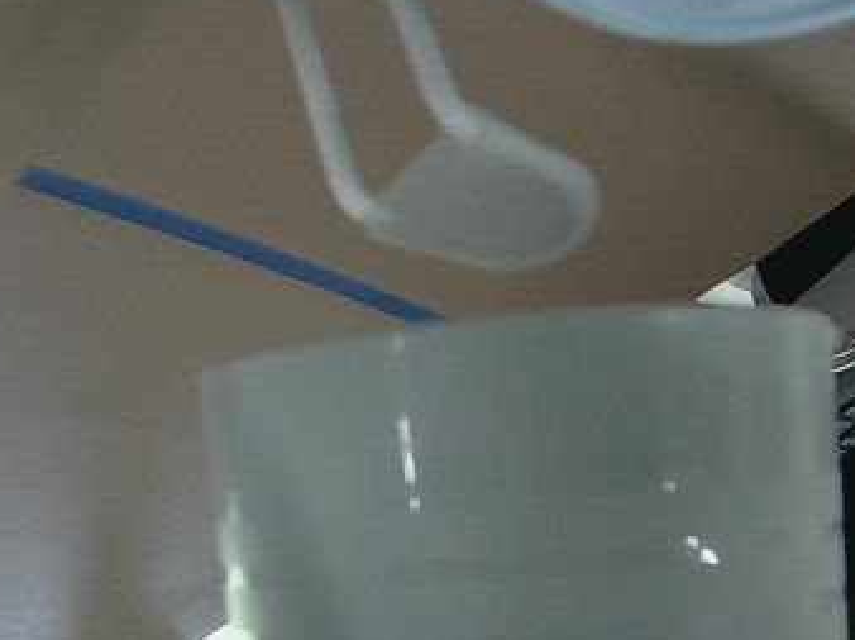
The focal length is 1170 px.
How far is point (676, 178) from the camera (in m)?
0.390
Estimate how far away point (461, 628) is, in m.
0.096
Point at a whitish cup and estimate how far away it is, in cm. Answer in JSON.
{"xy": [522, 578], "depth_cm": 9.5}
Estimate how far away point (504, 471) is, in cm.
9.5
